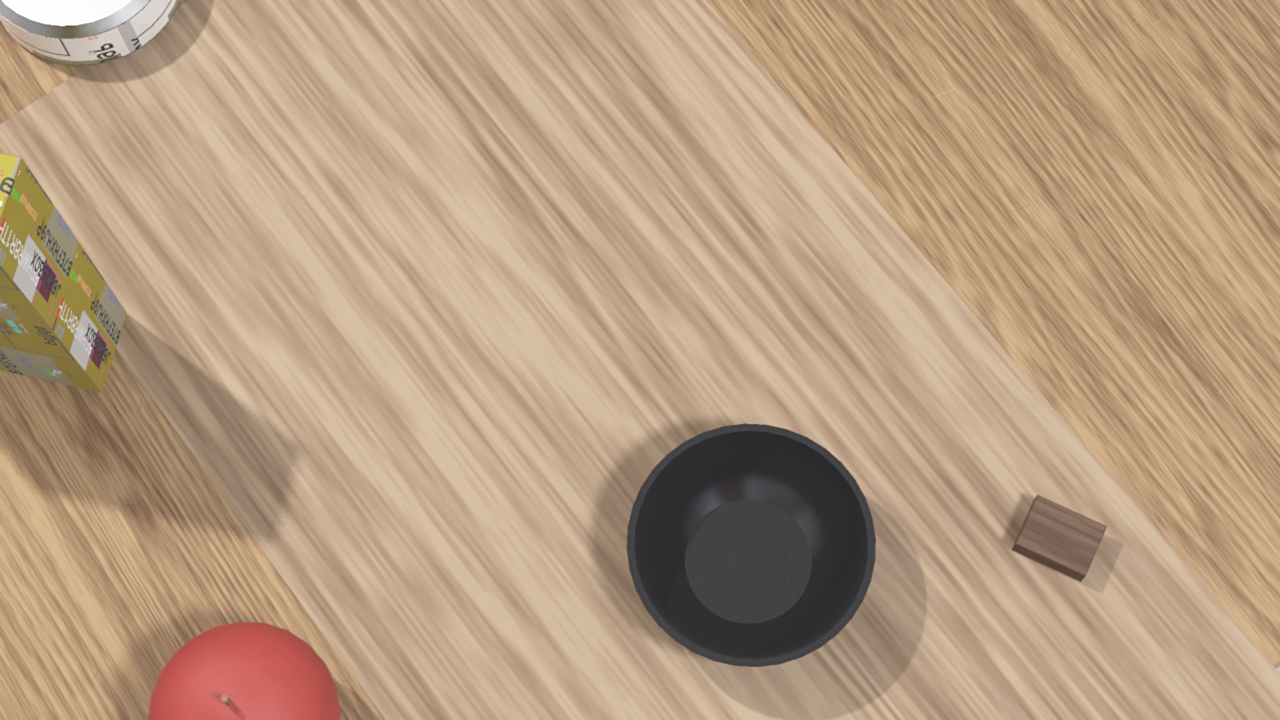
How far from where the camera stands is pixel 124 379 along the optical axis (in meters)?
0.954

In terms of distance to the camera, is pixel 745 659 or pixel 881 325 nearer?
pixel 745 659

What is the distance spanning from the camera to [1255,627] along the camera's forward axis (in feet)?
3.014

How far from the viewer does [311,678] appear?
0.861m

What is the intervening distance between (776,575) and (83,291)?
0.978 ft

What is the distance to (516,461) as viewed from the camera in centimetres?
94.1

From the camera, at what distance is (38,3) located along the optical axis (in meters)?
0.968

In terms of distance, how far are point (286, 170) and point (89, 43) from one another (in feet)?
0.325

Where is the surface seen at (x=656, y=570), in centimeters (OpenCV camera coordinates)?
(0.7, 8.4, 91.1)

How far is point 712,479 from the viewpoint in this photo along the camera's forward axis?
926 mm

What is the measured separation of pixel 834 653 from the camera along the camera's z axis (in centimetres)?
91.6

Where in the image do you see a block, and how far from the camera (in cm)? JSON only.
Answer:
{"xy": [1059, 538], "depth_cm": 91.7}

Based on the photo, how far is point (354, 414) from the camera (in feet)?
3.109

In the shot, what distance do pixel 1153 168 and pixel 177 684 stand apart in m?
0.461

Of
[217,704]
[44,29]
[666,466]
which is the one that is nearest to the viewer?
[217,704]

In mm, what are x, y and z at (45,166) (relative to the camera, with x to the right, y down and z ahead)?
(-256, -83, 983)

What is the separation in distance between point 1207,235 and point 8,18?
0.518 meters

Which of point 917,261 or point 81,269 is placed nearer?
point 81,269
